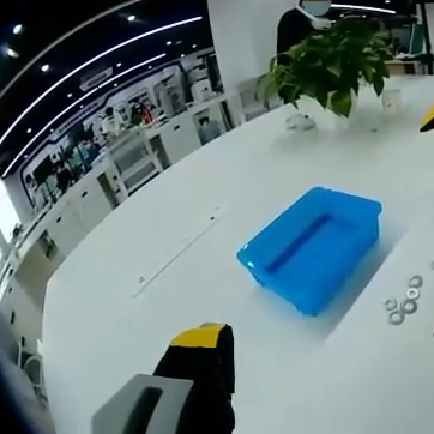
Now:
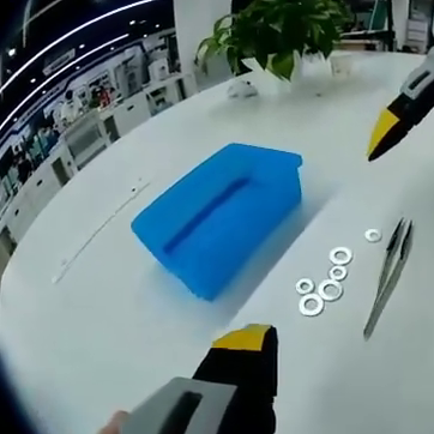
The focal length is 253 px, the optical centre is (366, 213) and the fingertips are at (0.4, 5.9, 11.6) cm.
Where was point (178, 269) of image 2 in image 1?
[283, 290]
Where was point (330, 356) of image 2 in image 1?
[409, 353]
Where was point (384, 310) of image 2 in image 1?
out of view
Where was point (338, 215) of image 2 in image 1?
[410, 248]
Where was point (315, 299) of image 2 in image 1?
[397, 312]
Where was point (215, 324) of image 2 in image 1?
[318, 334]
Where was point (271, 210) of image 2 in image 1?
[357, 246]
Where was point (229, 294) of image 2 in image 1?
[330, 310]
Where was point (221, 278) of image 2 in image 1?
[322, 298]
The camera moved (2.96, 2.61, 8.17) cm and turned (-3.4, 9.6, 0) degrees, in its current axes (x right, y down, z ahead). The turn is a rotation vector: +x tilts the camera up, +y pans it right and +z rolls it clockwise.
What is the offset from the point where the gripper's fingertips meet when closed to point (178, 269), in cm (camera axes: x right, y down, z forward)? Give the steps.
Match in image 1: (283, 290)
Lens distortion: too large to triangulate
Depth by eye ≈ 13.9 cm
Right of the camera ≈ -13.3 cm
Down from the camera ≈ 4.0 cm
Offset = (right, down, depth) - fingertips = (-13.3, 4.0, 13.9) - (0.4, 5.9, 11.6) = (-13.7, -1.9, 2.3) cm
Would the fingertips close on that exact spot? no
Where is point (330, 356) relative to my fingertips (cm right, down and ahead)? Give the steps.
Match in image 1: (409, 353)
Lens distortion: too large to triangulate
Depth by eye ≈ 15.1 cm
Right of the camera ≈ -2.4 cm
Down from the camera ≈ 9.8 cm
Offset = (right, down, depth) - fingertips = (-2.4, 9.8, 15.1) - (0.4, 5.9, 11.6) = (-2.8, 3.9, 3.5) cm
Would the fingertips close on that exact spot? no
